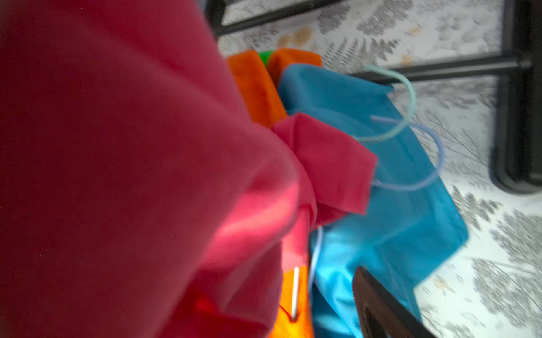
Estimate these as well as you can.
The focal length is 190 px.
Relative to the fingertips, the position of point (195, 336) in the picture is lower.
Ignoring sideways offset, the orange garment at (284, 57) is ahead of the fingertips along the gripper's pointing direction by 221 mm.
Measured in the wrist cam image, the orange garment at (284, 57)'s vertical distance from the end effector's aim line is 101 mm up.
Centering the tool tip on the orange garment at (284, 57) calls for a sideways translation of 12 mm to the right.
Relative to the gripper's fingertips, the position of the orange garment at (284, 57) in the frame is higher.
